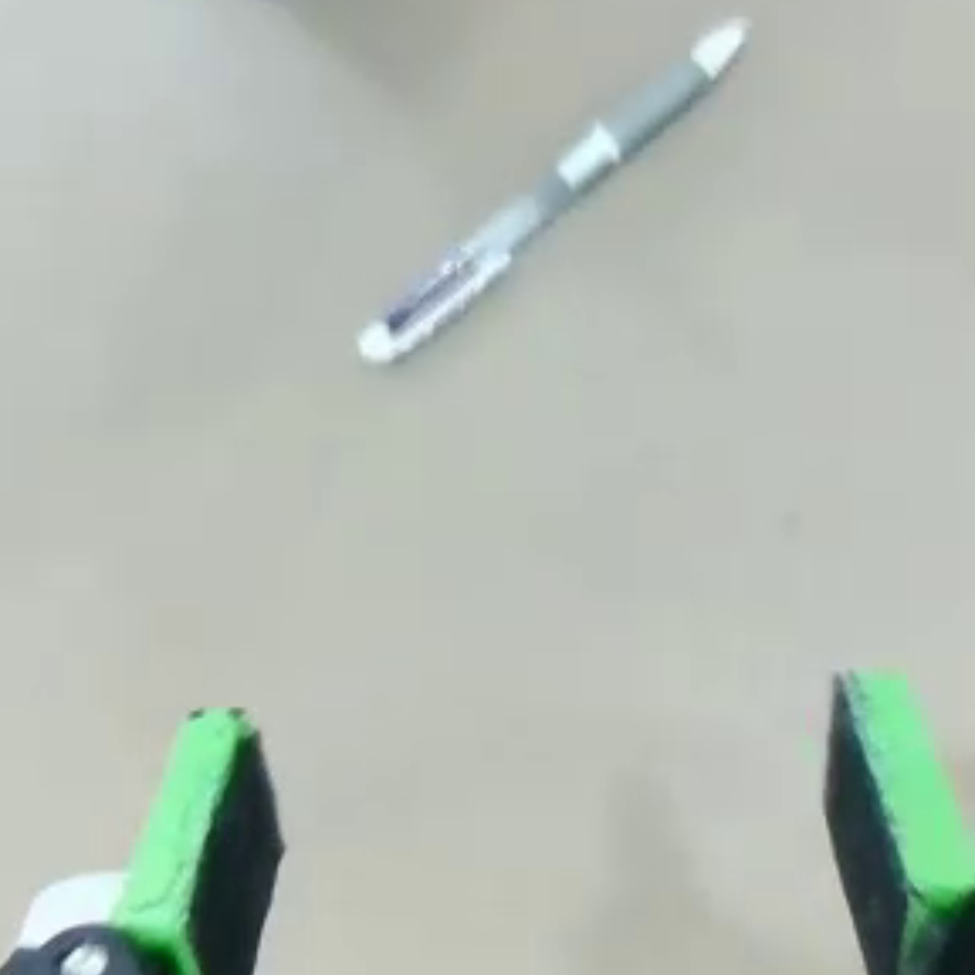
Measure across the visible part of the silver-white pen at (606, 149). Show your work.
Physical size: about 14.5 cm
Edge pixels: (367, 361), (745, 27)
Size in the image = sqrt((745 - 367)^2 + (361 - 27)^2) = 504 px
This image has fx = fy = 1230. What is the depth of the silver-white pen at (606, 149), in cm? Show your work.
Distance from the camera = focal length * physical size / size in the image = 1230 * 14.5 / 504 = 35.4 cm
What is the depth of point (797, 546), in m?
0.300
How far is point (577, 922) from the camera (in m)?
0.292
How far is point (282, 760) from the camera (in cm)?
32.8
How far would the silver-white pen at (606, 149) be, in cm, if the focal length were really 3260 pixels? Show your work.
Distance from the camera = focal length * physical size / size in the image = 3260 * 14.5 / 504 = 93.8 cm
